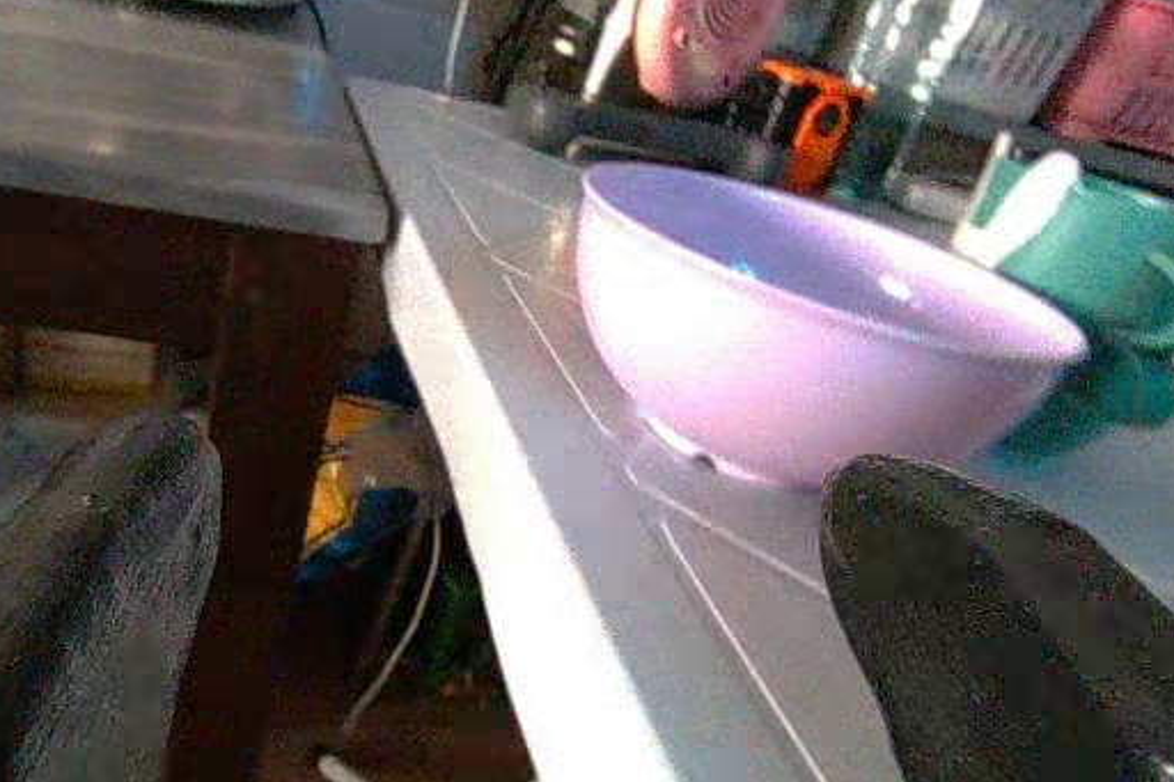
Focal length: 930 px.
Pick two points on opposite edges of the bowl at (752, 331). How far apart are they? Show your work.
Real span ≈ 12.3 cm
Edges: (582, 288), (1035, 405)
Apparent span = sqrt((1035 - 582)^2 + (405 - 288)^2) = 468 px
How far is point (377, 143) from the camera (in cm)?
51.5
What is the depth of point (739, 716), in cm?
17.6
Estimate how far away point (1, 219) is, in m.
0.398
